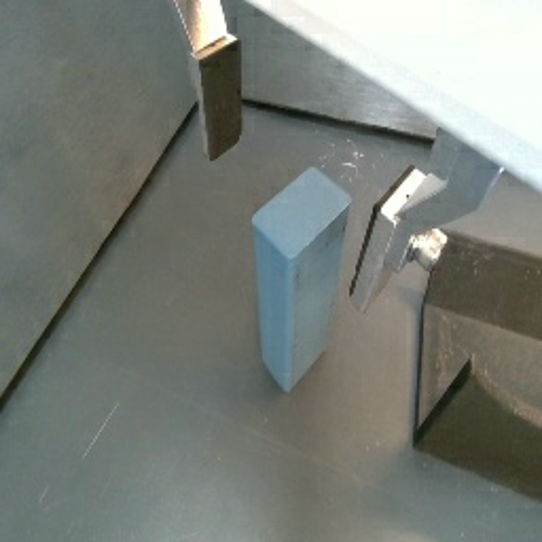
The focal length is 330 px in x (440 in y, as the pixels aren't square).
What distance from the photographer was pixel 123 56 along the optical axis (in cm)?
30.9

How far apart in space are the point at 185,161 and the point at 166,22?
12.1 cm

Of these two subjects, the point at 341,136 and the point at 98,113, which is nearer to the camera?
the point at 98,113

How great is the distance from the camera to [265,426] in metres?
0.204

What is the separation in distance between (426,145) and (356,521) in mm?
271

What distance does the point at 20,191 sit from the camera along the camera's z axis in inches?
9.26

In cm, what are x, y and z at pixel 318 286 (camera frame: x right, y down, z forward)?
(2.7, 0.5, 16.5)

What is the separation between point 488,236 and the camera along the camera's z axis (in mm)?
270

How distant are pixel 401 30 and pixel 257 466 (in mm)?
178

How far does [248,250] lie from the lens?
271 mm

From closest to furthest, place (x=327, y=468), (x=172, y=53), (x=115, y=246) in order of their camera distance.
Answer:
(x=327, y=468)
(x=115, y=246)
(x=172, y=53)

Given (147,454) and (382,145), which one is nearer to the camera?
(147,454)

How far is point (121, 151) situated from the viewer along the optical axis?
0.294m

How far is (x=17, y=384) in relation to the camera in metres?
0.223

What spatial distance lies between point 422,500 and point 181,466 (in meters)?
0.137

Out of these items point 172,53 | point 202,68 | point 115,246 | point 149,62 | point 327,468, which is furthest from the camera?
point 172,53

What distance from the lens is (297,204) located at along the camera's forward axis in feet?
0.493

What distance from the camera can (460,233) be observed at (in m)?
0.222

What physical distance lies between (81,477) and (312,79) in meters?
0.322

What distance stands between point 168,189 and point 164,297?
94 millimetres

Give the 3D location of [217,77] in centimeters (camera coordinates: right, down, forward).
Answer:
(-1.7, -5.4, 12.1)

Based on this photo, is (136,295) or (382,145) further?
(382,145)

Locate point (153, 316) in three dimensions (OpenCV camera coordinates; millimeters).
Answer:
(-82, 24, 245)
